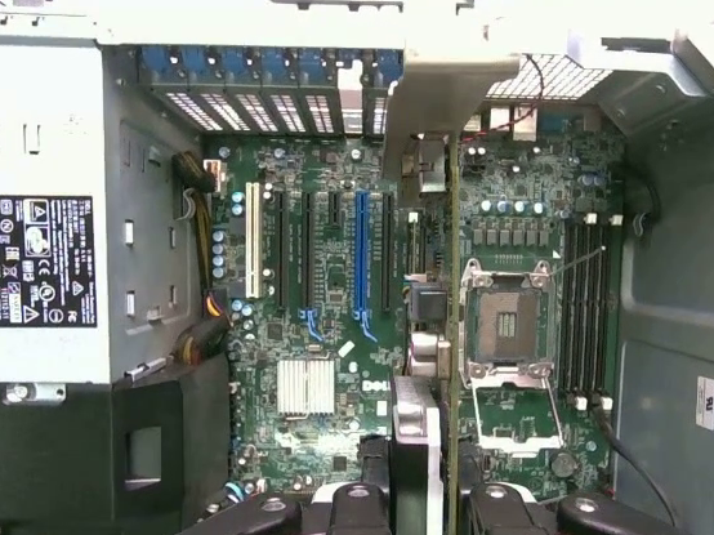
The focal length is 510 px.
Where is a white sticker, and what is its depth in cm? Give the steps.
Pixel: (706, 386)
Endpoints: (705, 427), (708, 378)
Span in the image = √((708 − 705)² + (427 − 378)²) = 49 px
Actual span ≈ 3.0 cm
Depth = focal length × actual span / span in the image = 510 × 3.0 / 49 = 31.2 cm
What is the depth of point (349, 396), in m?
0.399
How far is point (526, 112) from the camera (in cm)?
36.2
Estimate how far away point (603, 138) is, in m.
0.394
